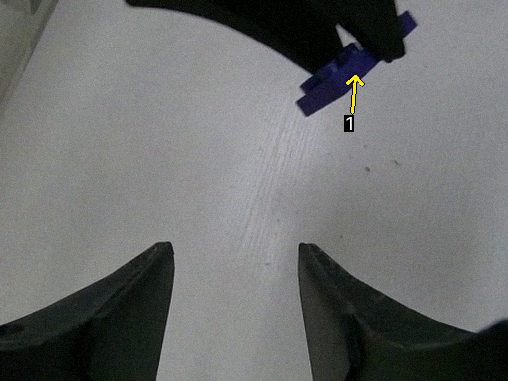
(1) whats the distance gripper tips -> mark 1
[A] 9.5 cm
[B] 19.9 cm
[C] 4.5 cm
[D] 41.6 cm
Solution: A
